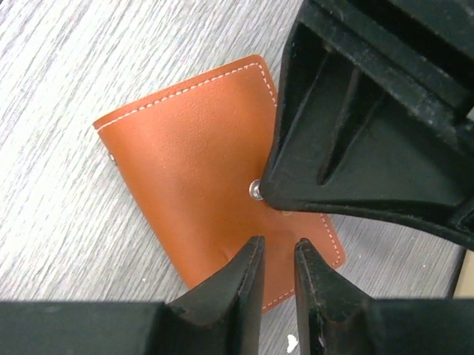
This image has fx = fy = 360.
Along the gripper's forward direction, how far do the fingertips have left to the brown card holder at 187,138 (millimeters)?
approximately 27 millimeters

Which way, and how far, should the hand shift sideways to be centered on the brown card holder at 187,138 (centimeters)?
3.5 centimeters left

